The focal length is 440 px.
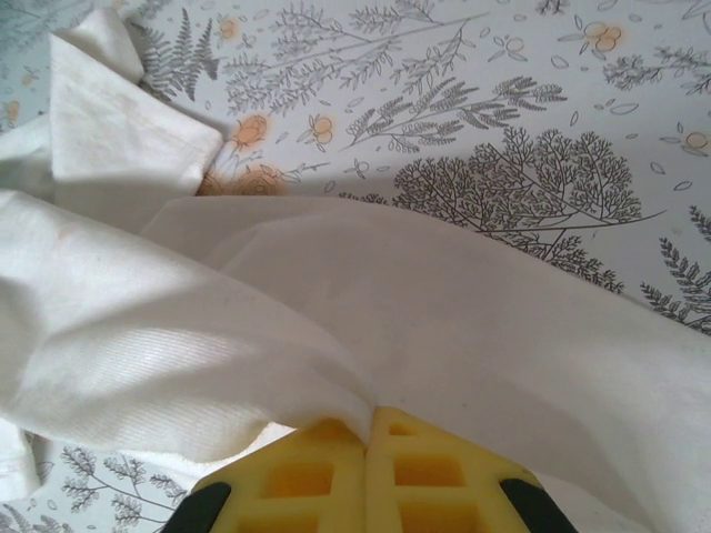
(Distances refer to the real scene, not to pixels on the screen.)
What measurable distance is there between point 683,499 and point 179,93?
32.7 cm

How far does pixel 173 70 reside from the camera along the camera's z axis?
0.927 feet

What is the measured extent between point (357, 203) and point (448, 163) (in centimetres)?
4.9

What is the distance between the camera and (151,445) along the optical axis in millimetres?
101

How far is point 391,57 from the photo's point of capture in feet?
0.777

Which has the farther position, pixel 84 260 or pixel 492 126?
pixel 492 126

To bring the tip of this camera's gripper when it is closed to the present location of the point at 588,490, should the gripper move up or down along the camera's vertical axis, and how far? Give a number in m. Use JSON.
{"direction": "down", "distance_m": 0.050}

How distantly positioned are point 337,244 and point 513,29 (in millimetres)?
143

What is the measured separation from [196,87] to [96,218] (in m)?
0.102

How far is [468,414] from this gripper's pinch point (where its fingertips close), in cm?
10.0

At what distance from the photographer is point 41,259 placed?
0.184 meters

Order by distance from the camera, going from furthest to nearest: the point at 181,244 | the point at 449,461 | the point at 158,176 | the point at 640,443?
the point at 158,176, the point at 181,244, the point at 640,443, the point at 449,461

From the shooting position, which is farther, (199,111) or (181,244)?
(199,111)

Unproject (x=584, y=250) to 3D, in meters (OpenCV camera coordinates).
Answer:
(0.097, -0.007, 0.186)

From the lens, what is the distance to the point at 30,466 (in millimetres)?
232

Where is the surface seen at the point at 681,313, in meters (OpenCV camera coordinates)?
(0.128, 0.019, 0.170)

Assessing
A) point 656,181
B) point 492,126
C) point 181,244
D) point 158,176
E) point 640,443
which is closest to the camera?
point 640,443

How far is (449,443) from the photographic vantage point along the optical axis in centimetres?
7.4

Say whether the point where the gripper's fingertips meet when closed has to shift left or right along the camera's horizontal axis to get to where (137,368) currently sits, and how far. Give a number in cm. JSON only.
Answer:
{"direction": "left", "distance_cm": 6.0}

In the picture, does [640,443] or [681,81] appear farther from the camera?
[681,81]

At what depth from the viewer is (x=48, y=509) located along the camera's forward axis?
0.755 ft

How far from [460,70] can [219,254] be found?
0.157m

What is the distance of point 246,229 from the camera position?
0.224 meters

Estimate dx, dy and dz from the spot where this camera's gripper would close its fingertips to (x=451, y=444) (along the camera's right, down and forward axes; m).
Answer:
(0.015, -0.005, -0.020)

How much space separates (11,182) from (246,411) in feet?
0.999

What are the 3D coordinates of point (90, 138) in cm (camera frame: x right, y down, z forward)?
(-16.4, -7.8, 26.3)

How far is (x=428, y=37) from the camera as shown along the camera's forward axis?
0.233 meters
